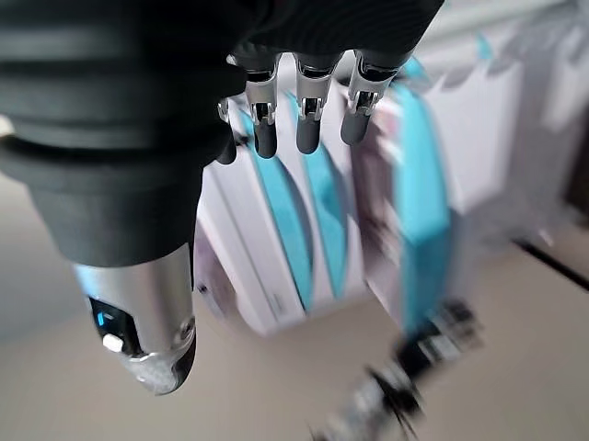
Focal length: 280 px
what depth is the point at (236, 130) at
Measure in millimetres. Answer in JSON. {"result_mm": 425}
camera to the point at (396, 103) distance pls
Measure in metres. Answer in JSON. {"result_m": 0.43}
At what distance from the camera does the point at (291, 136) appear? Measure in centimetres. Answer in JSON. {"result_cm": 45}
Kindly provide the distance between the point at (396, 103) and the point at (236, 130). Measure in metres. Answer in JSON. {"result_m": 0.25}
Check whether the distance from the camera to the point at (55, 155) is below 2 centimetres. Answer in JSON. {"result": false}
